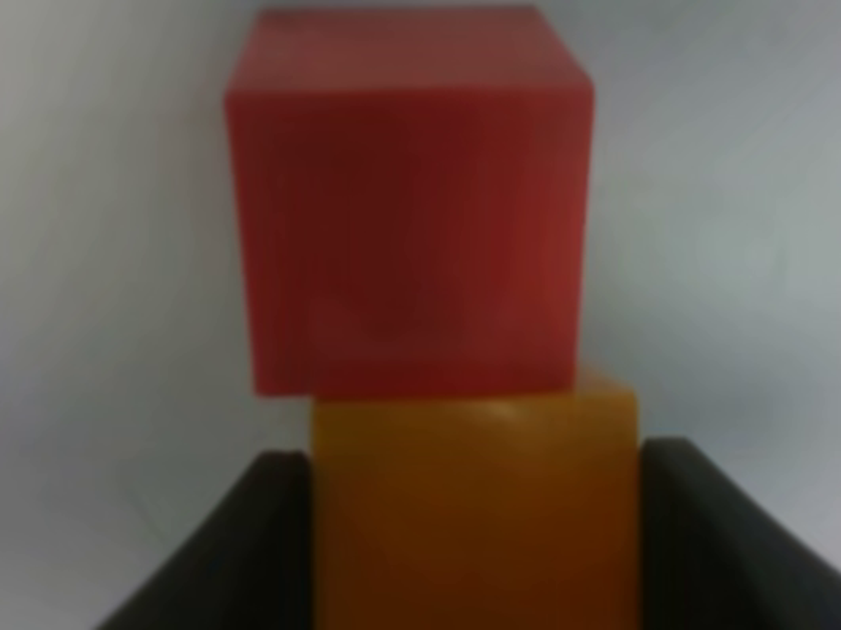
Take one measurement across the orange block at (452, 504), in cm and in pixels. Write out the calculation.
True size ≈ 3.9 cm
Endpoints: (314, 506), (637, 502)
Size in the image = √((637 − 314)² + (506 − 502)²) = 323 px
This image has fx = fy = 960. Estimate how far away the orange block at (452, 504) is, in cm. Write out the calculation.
Distance from the camera = focal length × true size ÷ size in the image = 960 × 3.9 ÷ 323 = 11.6 cm
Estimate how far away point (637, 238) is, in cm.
16.0
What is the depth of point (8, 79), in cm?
13.9
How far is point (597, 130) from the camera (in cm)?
15.0
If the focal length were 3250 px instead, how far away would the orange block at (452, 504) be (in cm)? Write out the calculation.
Distance from the camera = focal length × true size ÷ size in the image = 3250 × 3.9 ÷ 323 = 39.2 cm
